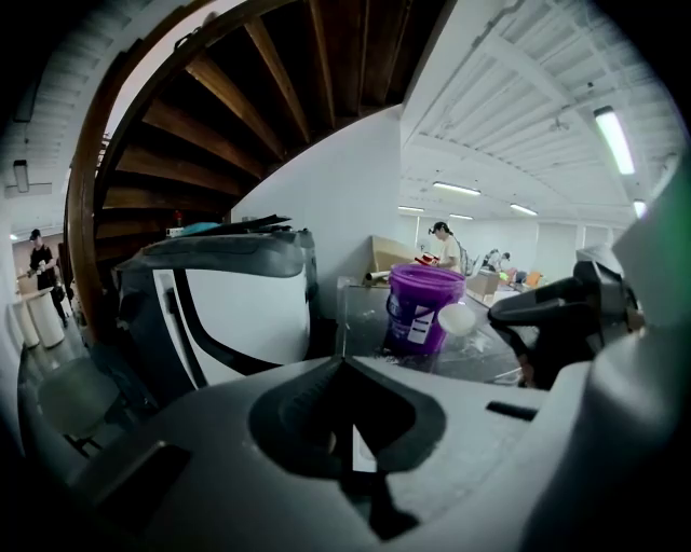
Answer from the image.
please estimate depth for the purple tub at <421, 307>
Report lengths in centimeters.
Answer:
That's 27.8 cm.
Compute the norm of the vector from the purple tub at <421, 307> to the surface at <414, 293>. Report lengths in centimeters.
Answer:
About 3.0 cm.
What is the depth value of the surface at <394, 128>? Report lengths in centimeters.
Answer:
The camera is 125.7 cm from the surface at <394, 128>.
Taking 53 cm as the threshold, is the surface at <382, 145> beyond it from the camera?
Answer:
Yes.
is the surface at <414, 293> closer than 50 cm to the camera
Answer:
Yes.
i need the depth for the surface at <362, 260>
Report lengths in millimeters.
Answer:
Looks like 1641 mm.
